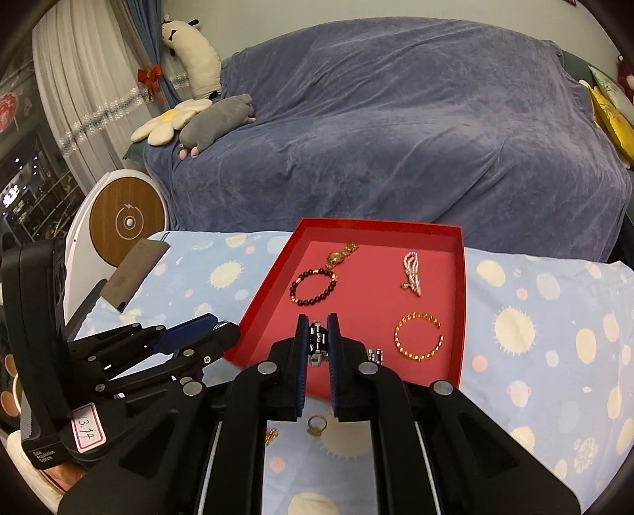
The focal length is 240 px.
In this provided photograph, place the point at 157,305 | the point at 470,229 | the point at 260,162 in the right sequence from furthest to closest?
the point at 260,162, the point at 470,229, the point at 157,305

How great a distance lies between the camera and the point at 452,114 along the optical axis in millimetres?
676

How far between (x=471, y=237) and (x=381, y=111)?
571 millimetres

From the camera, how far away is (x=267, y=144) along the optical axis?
32.99 inches

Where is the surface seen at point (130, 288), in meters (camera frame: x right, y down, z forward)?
(-0.420, 0.072, 0.429)

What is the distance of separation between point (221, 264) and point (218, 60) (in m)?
1.692

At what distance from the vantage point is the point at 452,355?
0.215 metres

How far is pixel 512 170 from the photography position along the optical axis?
52.0cm

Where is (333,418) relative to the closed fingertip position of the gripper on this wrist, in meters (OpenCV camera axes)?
(0.015, 0.132, 0.085)

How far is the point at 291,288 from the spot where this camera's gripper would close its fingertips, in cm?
21.7

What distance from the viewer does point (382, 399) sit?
0.061 m

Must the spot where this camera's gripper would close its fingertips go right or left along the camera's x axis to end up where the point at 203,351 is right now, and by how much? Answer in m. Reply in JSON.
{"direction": "left", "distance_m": 0.073}

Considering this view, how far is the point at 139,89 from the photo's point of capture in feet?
3.230

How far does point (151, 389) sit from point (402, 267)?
31.5cm

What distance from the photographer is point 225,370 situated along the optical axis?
10.90 inches

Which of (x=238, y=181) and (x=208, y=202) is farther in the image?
(x=208, y=202)

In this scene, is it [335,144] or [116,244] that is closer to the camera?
[335,144]

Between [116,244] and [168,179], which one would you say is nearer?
[116,244]

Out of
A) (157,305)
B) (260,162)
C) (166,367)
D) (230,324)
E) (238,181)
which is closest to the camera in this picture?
(166,367)

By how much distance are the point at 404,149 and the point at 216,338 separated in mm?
698

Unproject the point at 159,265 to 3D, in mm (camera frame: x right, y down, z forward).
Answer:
(-363, 19, 477)

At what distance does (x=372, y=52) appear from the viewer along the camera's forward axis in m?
0.777

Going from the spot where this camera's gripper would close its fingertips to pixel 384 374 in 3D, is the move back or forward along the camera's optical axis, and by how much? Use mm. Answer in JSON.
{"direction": "back", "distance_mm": 57}

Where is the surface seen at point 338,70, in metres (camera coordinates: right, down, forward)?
(0.098, -0.840, 0.862)

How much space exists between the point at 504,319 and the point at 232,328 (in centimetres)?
30.4

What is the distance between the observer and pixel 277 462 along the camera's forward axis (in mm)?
188

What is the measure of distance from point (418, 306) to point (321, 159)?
61.2 cm
